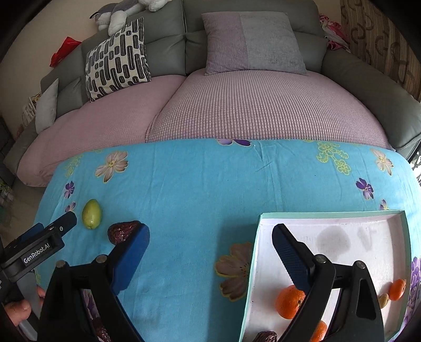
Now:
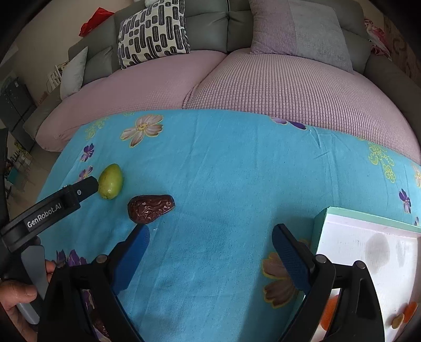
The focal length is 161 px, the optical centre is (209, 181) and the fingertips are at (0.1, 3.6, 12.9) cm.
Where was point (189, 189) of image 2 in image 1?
[152, 213]
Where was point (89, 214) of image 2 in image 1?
[79, 242]
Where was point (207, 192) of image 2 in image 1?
[166, 214]
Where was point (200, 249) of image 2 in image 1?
[165, 260]
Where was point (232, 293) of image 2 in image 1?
[194, 292]
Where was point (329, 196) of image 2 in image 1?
[271, 202]
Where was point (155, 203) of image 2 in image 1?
[127, 227]
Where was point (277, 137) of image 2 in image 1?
[221, 158]
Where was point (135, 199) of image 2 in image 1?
[112, 227]
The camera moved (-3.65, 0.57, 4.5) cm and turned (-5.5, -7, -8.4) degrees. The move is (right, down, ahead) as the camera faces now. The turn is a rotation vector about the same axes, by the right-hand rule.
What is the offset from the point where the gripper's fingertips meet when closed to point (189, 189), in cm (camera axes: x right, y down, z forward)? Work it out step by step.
Same point in image 1: (152, 213)
Lens distortion: too large to triangulate
Depth ≈ 18.9 cm
Right of the camera = (x - centre x) · depth / focal length = (189 - 209) · 18.9 / 161 = -2.3 cm
Down from the camera = (y - centre y) · depth / focal length = (189 - 181) · 18.9 / 161 = 0.9 cm
Offset = (right, down, depth) - fingertips = (-2.3, 0.9, 18.9) - (0.1, 3.6, 12.9) = (-2.4, -2.7, 6.0) cm
Between the fingers? no
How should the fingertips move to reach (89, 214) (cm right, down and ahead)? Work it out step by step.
Same point in image 1: (79, 242)
Lens distortion: too large to triangulate
Depth ≈ 19.1 cm
Right of the camera ≈ -18.2 cm
Down from the camera ≈ 5.1 cm
Offset = (right, down, depth) - fingertips = (-18.2, 5.1, 19.1) - (0.1, 3.6, 12.9) = (-18.3, 1.5, 6.2) cm
Between the fingers? no
